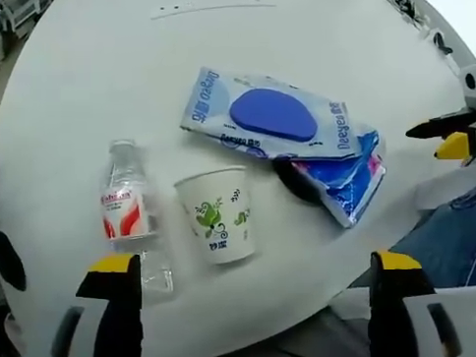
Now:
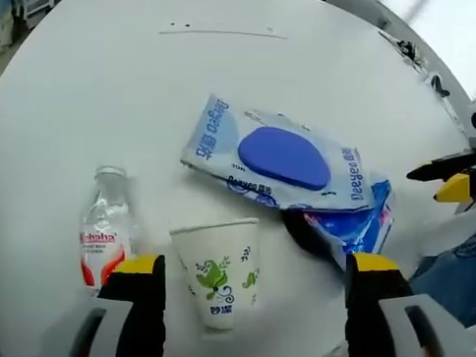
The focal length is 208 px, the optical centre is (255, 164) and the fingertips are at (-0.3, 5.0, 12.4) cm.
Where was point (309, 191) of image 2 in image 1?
[296, 142]
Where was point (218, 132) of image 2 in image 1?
[211, 99]
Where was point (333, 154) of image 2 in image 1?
[320, 109]
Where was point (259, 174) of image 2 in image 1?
[249, 130]
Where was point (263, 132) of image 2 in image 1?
[251, 94]
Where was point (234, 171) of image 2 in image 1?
[226, 130]
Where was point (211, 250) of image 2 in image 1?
[207, 194]
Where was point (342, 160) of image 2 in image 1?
[329, 114]
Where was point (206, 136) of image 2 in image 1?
[199, 103]
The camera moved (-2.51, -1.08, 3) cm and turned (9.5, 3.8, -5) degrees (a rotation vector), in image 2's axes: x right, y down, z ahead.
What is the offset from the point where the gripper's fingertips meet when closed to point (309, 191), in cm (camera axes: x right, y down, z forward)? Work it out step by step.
Same point in image 1: (296, 142)
Lens distortion: small
Corrected for the turn = (296, 142) rotated by (-9.5, -3.8, 5) degrees = (282, 180)
Parallax in x = 282 - 309 = -27 px
Pixels from centre = 282 - 255 = 27 px
Depth = (focal length * move right - pixels from centre * move ahead) / parallax = (208 * (-2.51) - 27 * 3) / (-27) = (-522.08 - 81) / (-27) = -603.08 / (-27) = 22.3 cm
Right of the camera ≈ 6.0 cm
Down from the camera ≈ 3.0 cm
From the fingertips = (right, down, depth) - fingertips = (6.0, 3.0, 22.3) - (-0.3, 5.0, 12.4) = (6.3, -2.0, 9.9) cm
Is that point where the fingertips would close? no
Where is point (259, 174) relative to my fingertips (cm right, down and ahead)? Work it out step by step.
Same point in image 1: (249, 130)
Lens distortion: small
Corrected for the turn = (249, 130) rotated by (-9.5, -3.8, 5) degrees = (237, 164)
Parallax in x = 237 - 259 = -22 px
Pixels from centre = 237 - 255 = -18 px
Depth = (focal length * move right - pixels from centre * move ahead) / parallax = (208 * (-2.51) - (-18) * 3) / (-22) = (-522.08 - (-54)) / (-22) = -468.08 / (-22) = 21.3 cm
Right of the camera = (x - centre x) * depth / focal length = (259 - 255) * 21.3 / 208 = 0.4 cm
Down from the camera = (y - centre y) * depth / focal length = (174 - 164) * 21.3 / 208 = 1.0 cm
From the fingertips = (right, down, depth) - fingertips = (0.4, 1.0, 21.3) - (-0.3, 5.0, 12.4) = (0.7, -4.0, 8.9) cm
Is that point where the fingertips would close? no
